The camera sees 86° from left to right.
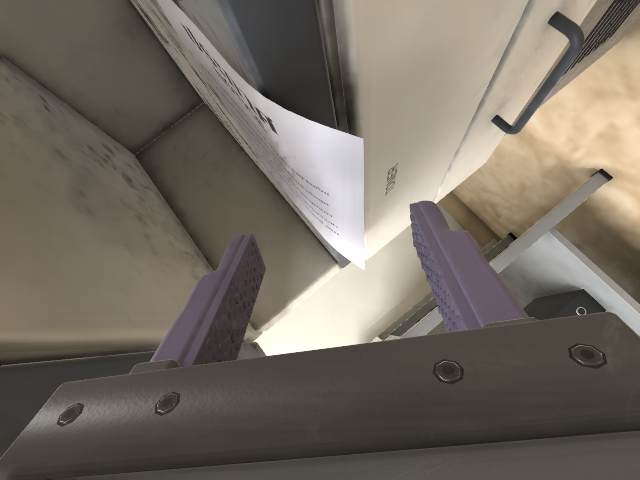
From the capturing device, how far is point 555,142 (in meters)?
0.954

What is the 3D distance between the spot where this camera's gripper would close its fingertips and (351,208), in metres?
0.090

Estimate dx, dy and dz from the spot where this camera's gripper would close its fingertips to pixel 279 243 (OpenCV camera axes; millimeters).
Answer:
(-76, 7, 443)

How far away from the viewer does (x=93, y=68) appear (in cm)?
52.2

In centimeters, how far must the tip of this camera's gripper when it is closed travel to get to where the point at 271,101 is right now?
7.0

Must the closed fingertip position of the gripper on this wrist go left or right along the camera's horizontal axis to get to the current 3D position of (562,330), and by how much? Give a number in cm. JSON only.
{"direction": "right", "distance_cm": 3.5}

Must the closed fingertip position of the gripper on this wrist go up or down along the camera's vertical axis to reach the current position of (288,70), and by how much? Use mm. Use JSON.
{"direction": "up", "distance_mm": 79}

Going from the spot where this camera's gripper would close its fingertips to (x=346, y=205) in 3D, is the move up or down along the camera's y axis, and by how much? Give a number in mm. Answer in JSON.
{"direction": "up", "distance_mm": 23}

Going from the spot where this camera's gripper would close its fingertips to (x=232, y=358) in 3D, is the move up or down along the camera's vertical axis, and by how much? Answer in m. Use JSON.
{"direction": "down", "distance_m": 0.040}

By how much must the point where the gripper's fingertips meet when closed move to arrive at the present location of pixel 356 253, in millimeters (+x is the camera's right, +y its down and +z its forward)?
(34, 16, 220)

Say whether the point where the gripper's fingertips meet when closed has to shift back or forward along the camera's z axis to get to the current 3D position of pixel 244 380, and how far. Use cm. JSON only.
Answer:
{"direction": "back", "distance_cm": 8.9}

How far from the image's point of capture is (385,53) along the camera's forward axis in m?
0.173

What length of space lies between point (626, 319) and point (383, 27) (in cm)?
104.9

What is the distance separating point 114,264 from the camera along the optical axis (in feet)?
1.068

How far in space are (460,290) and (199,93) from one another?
0.676 metres

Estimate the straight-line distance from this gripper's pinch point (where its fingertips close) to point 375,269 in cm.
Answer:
149.5

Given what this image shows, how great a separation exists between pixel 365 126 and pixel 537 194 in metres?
1.182

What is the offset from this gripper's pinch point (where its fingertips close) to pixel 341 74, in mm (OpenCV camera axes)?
(5, -87, 28)

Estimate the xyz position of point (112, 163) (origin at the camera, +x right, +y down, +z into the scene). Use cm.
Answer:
(-32.6, -12.0, 53.7)

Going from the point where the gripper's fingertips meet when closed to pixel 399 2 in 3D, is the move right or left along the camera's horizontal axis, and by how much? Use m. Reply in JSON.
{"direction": "right", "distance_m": 0.029}
